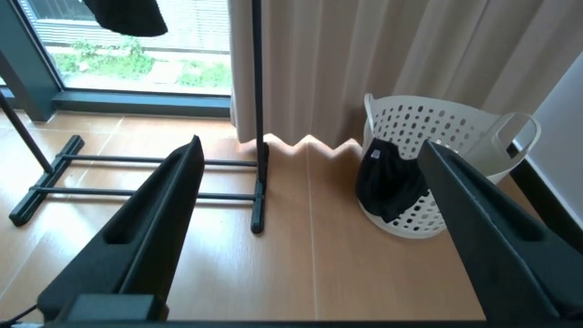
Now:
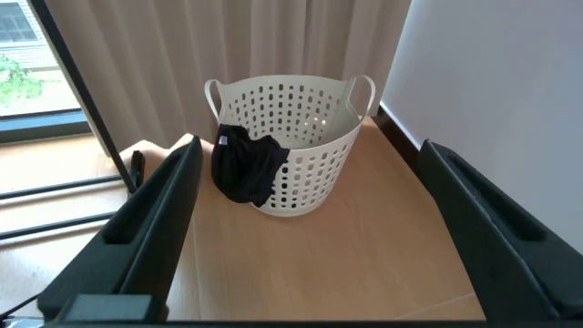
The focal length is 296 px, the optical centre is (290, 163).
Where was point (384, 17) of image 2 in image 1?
[546, 56]
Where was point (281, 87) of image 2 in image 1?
[420, 108]
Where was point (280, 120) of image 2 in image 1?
[407, 140]
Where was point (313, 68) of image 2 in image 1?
[454, 96]
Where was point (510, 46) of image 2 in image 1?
out of view
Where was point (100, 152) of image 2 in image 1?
[232, 137]
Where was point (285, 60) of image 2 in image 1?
[430, 83]
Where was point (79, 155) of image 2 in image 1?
[215, 137]
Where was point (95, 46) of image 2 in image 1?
[264, 45]
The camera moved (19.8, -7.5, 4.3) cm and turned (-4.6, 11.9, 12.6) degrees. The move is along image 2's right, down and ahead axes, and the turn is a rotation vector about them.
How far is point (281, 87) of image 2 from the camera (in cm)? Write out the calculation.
Match in image 1: (420, 108)
Lens distortion: small
Without the rotation = (420, 108) rotated by (4.6, -11.9, -12.6) degrees = (338, 68)
Disparity in x = 338 - 281 = 57 px
Pixels from centre = 338 - 290 = 48 px
Depth = (focal length * move right - pixels from centre * move ahead) / disparity = (296 * 19.8 - 48 * 4.3) / 57 = (5860.8 - 206.4) / 57 = 5654.4 / 57 = 99.2 cm
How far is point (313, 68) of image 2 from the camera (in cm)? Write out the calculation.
Match in image 1: (454, 96)
Lens distortion: small
Without the rotation = (454, 96) rotated by (4.6, -11.9, -12.6) degrees = (365, 51)
Disparity in x = 365 - 313 = 52 px
Pixels from centre = 365 - 290 = 75 px
Depth = (focal length * move right - pixels from centre * move ahead) / disparity = (296 * 19.8 - 75 * 4.3) / 52 = (5860.8 - 322.5) / 52 = 5538.3 / 52 = 106.5 cm
